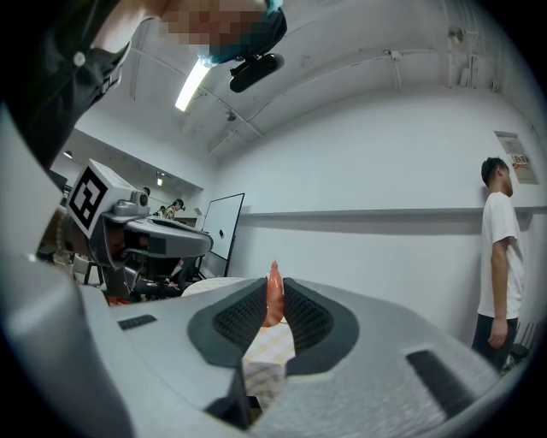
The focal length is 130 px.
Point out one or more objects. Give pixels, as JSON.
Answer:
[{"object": "shrimp", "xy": [274, 298]}]

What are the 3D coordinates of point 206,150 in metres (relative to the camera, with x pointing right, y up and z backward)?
(-1.857, 1.850, -3.050)

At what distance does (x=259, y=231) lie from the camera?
5.687 ft

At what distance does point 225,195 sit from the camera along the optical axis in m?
2.439

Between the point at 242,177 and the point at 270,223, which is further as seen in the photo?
the point at 242,177

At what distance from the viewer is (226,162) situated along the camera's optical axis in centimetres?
305.5

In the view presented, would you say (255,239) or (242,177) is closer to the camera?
(255,239)

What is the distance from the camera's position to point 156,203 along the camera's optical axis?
4963mm

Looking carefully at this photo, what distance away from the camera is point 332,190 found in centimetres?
105.5

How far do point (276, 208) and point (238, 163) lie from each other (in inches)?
65.79

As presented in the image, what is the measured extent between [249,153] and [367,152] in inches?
78.34

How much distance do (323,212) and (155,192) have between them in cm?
733.1

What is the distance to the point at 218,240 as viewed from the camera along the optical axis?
1.771 m

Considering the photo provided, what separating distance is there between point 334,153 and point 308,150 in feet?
1.123

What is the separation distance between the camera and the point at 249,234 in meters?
1.858

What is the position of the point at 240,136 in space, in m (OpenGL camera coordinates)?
(-0.695, 1.671, -2.348)

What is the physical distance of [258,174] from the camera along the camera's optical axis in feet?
6.149

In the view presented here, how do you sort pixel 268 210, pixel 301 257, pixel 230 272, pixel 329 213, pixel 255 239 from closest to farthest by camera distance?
1. pixel 329 213
2. pixel 301 257
3. pixel 268 210
4. pixel 255 239
5. pixel 230 272
